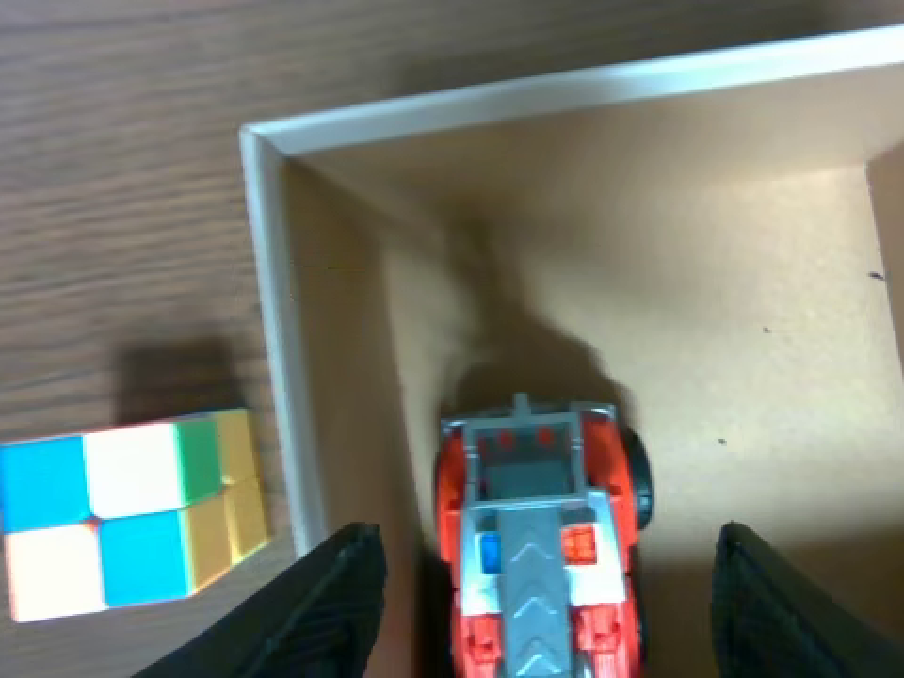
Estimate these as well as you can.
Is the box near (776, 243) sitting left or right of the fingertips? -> Right.
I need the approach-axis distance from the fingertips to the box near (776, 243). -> 14.5 centimeters.
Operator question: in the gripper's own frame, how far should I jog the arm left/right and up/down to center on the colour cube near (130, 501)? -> 11.2 centimeters left, then 4.3 centimeters down.
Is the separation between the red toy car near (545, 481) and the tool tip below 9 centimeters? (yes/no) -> Yes.
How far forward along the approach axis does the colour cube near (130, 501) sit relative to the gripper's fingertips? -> 6.1 centimeters.
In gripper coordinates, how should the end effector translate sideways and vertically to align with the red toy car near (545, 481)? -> 0.3 centimeters right, then 3.1 centimeters down.
